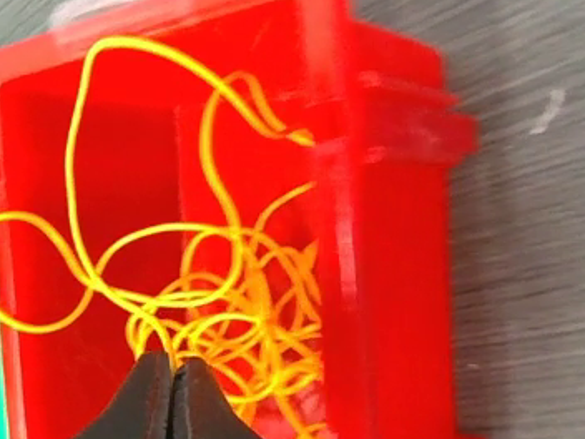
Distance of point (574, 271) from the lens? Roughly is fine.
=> About 197 millimetres
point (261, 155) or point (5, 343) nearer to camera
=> Point (5, 343)
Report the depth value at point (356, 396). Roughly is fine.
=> About 147 millimetres
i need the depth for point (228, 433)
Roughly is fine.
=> About 96 millimetres
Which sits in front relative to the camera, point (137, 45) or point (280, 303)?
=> Point (137, 45)
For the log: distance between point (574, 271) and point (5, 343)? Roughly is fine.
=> About 160 millimetres
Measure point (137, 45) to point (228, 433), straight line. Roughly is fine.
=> About 106 millimetres
